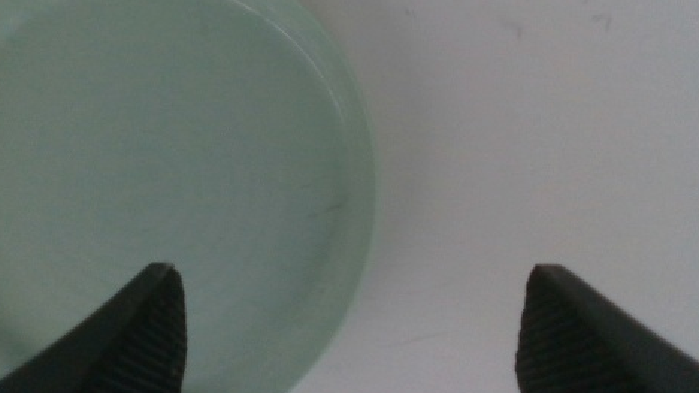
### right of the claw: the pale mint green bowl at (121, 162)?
nope

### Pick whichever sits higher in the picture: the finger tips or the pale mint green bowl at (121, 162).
the pale mint green bowl at (121, 162)

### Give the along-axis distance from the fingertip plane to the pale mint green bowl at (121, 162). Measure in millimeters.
134 millimeters

